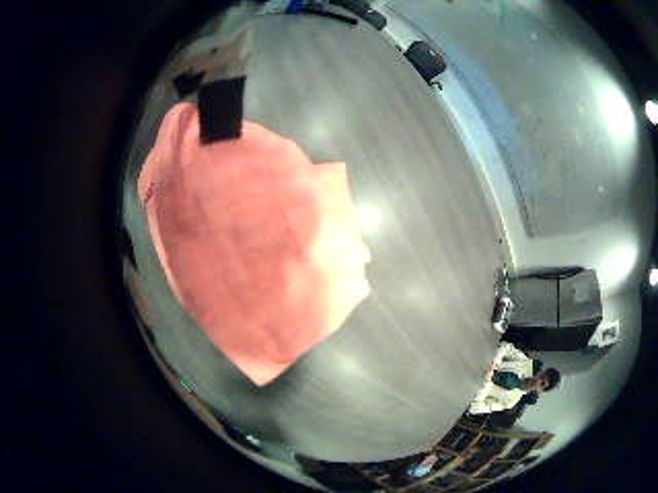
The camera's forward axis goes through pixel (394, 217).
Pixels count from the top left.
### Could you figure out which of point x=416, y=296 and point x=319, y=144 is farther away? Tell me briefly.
Probably point x=416, y=296.

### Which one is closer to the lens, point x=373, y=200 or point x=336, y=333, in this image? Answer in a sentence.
The nearer one is point x=336, y=333.

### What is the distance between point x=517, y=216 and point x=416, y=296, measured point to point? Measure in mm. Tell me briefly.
roughly 1841 millimeters

